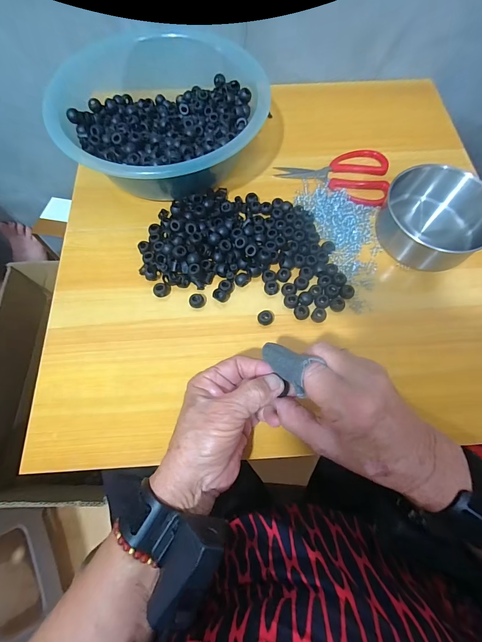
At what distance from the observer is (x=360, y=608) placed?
22.3cm

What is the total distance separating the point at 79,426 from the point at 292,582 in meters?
0.247

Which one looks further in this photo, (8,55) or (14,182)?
(14,182)

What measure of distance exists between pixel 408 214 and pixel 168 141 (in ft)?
1.111

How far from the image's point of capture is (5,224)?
0.807 meters

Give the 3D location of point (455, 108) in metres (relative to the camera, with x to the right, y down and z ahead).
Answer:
(0.423, -0.420, 0.602)

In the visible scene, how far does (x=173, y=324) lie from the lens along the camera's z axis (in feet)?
1.222

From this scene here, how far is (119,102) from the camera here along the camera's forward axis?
1.542ft

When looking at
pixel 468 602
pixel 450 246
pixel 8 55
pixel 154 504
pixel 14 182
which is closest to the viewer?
pixel 154 504

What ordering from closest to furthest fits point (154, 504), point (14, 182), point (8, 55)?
point (154, 504) < point (8, 55) < point (14, 182)

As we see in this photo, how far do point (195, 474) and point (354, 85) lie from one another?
0.662 meters

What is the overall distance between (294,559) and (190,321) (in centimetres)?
26.1

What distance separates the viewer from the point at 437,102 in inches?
20.66

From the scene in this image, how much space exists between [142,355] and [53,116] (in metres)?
0.317

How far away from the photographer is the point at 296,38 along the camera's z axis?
48.5 centimetres

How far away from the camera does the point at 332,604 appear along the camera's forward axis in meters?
0.227

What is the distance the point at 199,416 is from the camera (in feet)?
0.807

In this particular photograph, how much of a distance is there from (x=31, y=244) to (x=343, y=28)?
0.869 meters

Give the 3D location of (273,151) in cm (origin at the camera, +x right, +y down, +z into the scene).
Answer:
(5.2, -26.7, 47.8)

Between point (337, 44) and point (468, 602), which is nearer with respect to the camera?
point (468, 602)

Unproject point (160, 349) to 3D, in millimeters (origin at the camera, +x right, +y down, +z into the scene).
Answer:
(-96, 34, 361)

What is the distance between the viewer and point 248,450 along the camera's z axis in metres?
0.314

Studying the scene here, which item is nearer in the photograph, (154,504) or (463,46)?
(154,504)
